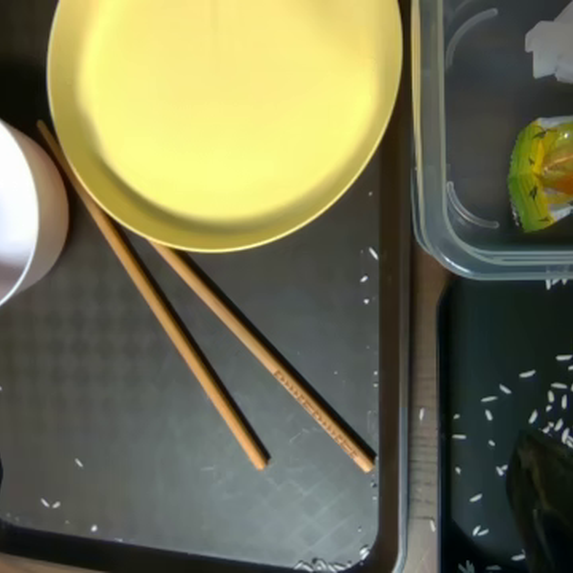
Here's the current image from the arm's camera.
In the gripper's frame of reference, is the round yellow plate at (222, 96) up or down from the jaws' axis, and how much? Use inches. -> up 1.9 in
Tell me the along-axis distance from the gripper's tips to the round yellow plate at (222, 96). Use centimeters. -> about 22.1 cm
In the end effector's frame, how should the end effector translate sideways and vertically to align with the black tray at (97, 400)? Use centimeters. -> left 9.4 cm, down 12.8 cm
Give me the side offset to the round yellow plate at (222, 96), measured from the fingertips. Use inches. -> left 0.6 in
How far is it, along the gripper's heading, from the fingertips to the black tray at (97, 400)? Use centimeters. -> about 19.0 cm
